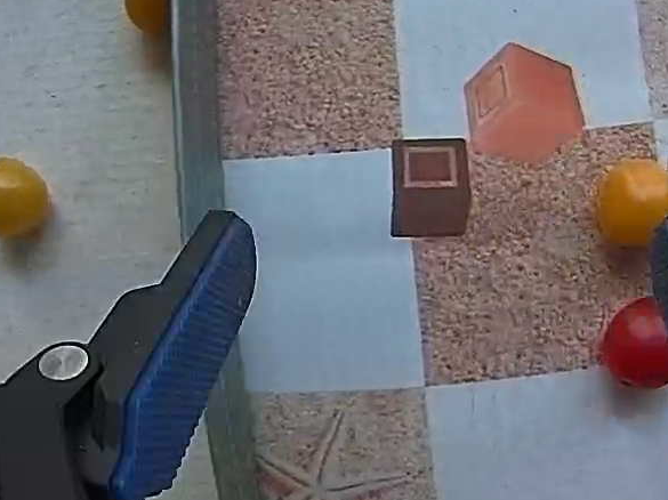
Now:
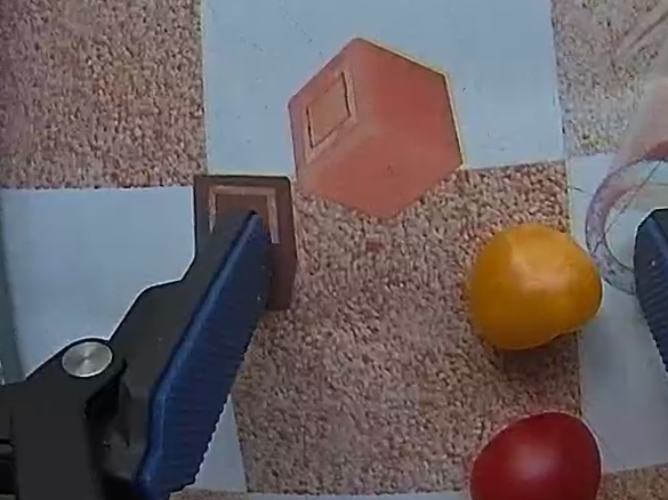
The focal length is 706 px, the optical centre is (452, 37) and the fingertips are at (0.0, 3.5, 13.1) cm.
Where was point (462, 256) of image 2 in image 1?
[587, 189]
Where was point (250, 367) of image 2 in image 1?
[433, 281]
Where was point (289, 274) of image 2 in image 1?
[465, 208]
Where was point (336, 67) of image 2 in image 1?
[496, 62]
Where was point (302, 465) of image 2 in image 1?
[470, 357]
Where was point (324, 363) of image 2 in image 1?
[490, 273]
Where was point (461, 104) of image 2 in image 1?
[582, 85]
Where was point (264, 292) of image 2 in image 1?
[445, 223]
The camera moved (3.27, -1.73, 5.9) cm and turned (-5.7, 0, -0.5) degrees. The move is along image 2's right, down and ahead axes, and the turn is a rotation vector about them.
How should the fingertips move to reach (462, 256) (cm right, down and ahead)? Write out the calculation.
In image 1: (587, 189)
Lens distortion: small
Without the rotation = (587, 189) rotated by (5.7, 0, 0.5) degrees = (584, 118)
Parallax in y = 118 - 256 = -138 px
Pixels from centre = 118 - 37 = 81 px
Depth = (focal length × move down - pixels from centre × move ahead) / parallax = (706 × (-1.73) - 81 × 5.9) / (-138) = (-1221.38 - 477.9) / (-138) = -1699.28 / (-138) = 12.3 cm
Right of the camera ≈ 0.2 cm
Down from the camera ≈ 4.0 cm
From the fingertips = (right, down, depth) - fingertips = (0.2, 4.0, 12.3) - (0.0, 3.5, 13.1) = (0.2, 0.5, -0.8) cm
Would closing now pinch that exact spot? yes
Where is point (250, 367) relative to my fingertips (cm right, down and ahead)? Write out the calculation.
In image 1: (433, 281)
Lens distortion: too large to triangulate
Estimated depth ≈ 11.8 cm
Right of the camera ≈ -3.8 cm
Down from the camera ≈ 6.2 cm
From the fingertips = (right, down, depth) - fingertips = (-3.8, 6.2, 11.8) - (0.0, 3.5, 13.1) = (-3.8, 2.7, -1.3) cm
Would closing now pinch that exact spot? no
